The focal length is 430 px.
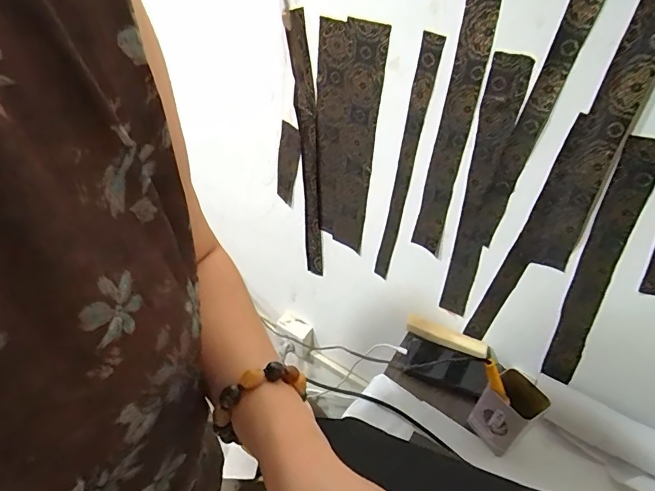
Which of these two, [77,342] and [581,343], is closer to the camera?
[77,342]

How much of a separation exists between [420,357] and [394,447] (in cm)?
46.7

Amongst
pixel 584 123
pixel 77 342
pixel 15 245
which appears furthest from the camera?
pixel 584 123

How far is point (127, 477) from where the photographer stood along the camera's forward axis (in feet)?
0.744

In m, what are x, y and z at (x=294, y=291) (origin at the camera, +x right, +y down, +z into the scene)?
(-0.079, 0.110, 1.022)

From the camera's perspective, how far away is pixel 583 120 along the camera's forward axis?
51.7 centimetres

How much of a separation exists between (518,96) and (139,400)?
0.523 m

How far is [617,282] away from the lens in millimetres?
600

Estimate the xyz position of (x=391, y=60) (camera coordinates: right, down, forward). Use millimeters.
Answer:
(89, -257, 596)

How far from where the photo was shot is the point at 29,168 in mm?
173

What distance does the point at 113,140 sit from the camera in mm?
207

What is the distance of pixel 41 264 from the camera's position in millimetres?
177

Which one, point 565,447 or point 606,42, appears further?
point 565,447

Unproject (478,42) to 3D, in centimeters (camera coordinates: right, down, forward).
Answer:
(18.3, -24.5, 51.8)

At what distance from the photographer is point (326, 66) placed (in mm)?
658

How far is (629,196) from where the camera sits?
516 mm

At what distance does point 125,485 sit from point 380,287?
0.662 meters

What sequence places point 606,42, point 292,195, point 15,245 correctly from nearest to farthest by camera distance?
point 15,245
point 606,42
point 292,195

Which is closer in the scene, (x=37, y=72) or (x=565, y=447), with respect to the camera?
(x=37, y=72)

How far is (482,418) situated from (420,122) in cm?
45.5

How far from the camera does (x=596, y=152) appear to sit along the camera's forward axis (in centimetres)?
52.0

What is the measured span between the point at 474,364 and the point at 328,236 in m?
0.358

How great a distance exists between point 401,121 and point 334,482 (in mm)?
516
